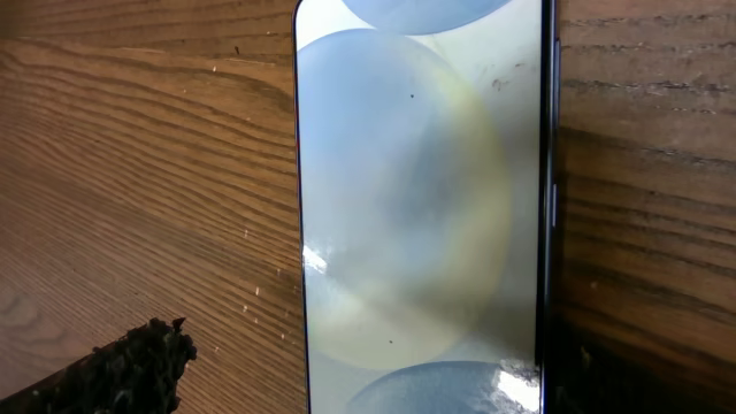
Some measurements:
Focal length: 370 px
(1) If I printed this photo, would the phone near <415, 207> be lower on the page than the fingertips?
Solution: No.
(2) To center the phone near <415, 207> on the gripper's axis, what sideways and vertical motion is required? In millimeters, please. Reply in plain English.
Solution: The in-plane displacement from the gripper axis to the phone near <415, 207> amounts to 14 millimeters to the right and 28 millimeters up.
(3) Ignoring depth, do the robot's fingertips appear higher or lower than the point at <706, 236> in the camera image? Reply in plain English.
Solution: In the camera image, the robot's fingertips appear lower than the point at <706, 236>.
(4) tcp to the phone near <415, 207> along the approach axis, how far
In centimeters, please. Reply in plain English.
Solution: Ignoring sideways offset, the phone near <415, 207> is ahead of the fingertips along the tool axis by 2.1 centimeters.
